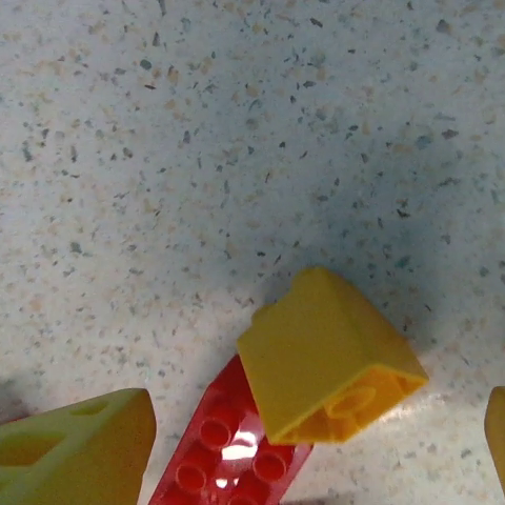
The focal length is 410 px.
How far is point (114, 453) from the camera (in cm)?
7.7
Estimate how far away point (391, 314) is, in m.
0.112
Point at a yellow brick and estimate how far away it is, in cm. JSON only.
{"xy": [327, 364], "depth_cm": 8.9}
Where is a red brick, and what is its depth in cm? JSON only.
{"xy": [222, 458], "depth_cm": 10.9}
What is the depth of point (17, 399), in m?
0.144
